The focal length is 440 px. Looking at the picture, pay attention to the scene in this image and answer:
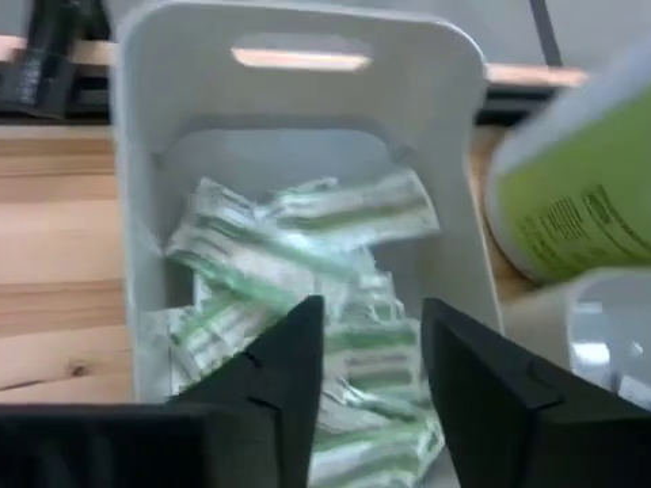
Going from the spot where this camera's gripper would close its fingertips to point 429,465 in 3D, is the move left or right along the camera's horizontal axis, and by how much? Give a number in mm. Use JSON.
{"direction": "right", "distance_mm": 31}

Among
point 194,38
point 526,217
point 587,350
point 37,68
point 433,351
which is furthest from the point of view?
point 587,350

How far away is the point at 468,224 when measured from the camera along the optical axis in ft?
0.63

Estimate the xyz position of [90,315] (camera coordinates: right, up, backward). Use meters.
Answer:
(-0.101, -0.031, -0.189)

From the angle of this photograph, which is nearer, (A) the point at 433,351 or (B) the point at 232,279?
(A) the point at 433,351

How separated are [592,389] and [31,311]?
202mm

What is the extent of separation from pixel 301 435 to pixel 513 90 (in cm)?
26.0

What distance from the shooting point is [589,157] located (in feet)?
0.61

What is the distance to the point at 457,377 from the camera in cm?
8.1

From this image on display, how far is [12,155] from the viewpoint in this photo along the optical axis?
0.643 feet

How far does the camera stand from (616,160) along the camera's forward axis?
0.570 feet

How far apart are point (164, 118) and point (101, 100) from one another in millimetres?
33

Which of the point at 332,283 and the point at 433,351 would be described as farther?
the point at 332,283

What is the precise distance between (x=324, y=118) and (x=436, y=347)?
0.16 m

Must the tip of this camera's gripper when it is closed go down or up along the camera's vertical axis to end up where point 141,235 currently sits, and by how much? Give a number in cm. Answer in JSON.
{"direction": "up", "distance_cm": 2.3}

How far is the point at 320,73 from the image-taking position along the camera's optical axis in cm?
18.9

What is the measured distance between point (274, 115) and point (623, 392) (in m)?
0.24

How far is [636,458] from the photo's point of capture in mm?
40

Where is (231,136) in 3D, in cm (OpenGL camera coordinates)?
(-4.6, 5.3, -21.6)

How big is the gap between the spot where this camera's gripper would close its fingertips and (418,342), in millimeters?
81

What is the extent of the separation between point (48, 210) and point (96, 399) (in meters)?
0.09

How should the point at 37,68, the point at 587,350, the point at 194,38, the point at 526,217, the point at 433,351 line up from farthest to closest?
the point at 587,350, the point at 526,217, the point at 37,68, the point at 194,38, the point at 433,351

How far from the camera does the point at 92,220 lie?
0.20m

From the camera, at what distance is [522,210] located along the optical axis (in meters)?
0.23

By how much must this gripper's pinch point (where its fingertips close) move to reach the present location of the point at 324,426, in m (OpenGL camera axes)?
(-0.013, -0.049, -0.055)

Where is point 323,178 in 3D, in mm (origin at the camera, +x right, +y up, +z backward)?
(-1, 33, -222)
